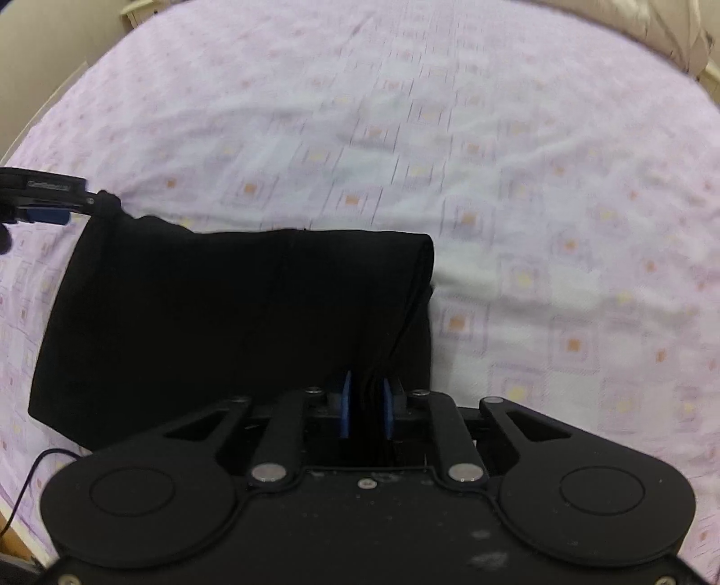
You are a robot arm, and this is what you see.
Query: Quick one: the point at (461, 435) or the point at (306, 243), which is farther out from the camera? Tell me briefly.
Result: I think the point at (306, 243).
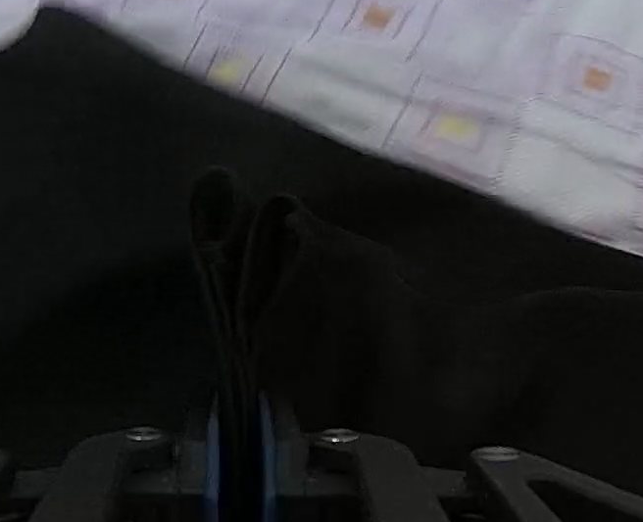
Query: Quick one: the point at (123, 288) or the point at (64, 25), which is farther out from the camera? Tell me briefly.
Result: I think the point at (64, 25).
